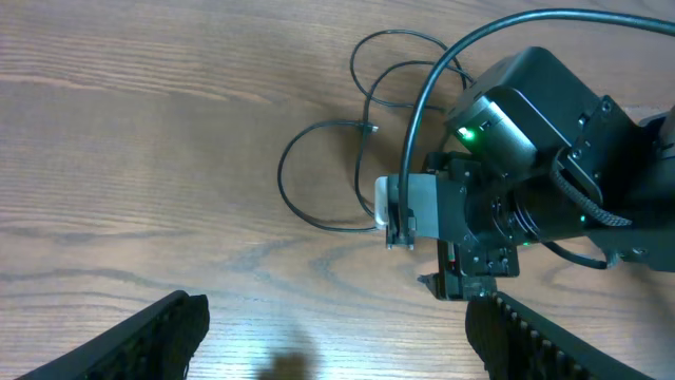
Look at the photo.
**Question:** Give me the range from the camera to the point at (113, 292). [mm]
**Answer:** 389mm from the camera.

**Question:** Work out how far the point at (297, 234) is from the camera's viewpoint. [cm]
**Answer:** It's about 43cm away.

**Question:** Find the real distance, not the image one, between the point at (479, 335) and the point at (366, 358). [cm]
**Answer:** approx 35cm

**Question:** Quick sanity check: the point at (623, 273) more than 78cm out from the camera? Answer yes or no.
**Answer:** No

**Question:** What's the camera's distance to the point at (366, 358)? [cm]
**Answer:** 40cm or so.

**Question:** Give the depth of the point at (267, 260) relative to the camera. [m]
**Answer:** I'd estimate 0.42m.

